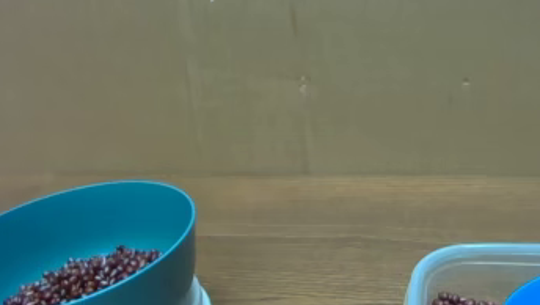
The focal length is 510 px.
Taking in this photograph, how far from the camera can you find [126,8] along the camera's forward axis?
660 millimetres

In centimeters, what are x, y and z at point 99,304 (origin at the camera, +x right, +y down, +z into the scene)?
(-9.1, 8.2, 28.2)

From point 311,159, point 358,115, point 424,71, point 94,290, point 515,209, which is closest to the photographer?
point 94,290

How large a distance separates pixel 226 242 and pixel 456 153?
0.287 metres

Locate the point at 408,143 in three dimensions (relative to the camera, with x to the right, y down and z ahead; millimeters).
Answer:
(168, -10, 601)

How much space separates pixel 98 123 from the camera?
731mm

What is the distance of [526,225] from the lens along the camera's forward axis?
1.540ft

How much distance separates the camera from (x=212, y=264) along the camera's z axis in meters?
0.484

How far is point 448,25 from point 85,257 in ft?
1.390

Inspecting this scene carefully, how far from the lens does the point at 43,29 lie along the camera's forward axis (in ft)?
2.320

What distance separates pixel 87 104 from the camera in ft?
2.382

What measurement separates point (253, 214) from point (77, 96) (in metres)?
0.318

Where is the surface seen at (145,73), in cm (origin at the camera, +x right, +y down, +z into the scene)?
(-15.6, -10.0, 68.2)

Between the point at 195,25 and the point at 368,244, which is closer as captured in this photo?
the point at 368,244

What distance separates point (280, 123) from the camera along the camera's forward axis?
0.645 metres

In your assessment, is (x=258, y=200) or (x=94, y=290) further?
(x=258, y=200)

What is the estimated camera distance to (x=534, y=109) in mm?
540

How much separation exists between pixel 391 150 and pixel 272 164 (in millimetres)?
156

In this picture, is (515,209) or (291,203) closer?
(515,209)

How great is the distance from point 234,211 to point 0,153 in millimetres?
425

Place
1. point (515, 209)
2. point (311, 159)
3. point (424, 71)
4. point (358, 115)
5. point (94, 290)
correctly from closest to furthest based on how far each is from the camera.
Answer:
point (94, 290), point (515, 209), point (424, 71), point (358, 115), point (311, 159)

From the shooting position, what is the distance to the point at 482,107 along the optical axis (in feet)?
1.834

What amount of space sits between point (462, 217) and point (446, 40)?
19.6cm
